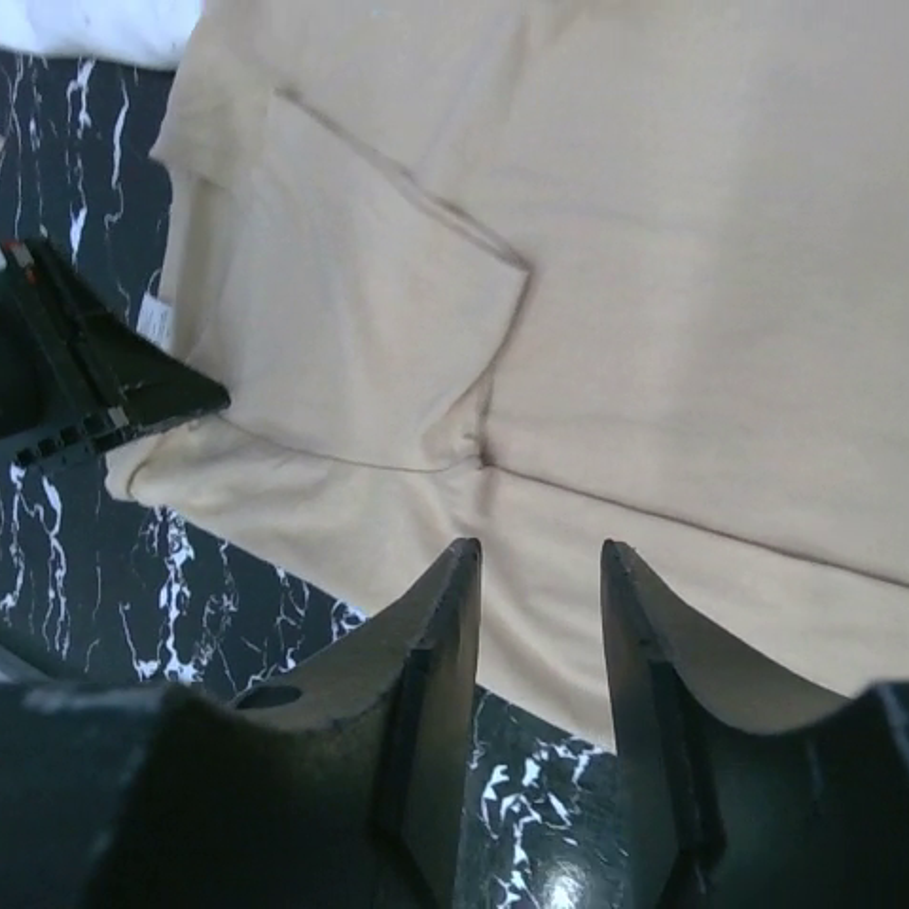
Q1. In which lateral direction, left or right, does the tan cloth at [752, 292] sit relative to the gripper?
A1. Right.

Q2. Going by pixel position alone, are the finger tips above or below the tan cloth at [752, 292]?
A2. Below.

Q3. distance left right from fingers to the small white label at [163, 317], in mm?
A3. Left: 228 mm.

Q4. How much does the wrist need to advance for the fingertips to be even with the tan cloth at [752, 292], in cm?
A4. About 15.4 cm.

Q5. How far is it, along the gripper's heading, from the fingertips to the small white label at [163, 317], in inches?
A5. About 10.7 in.

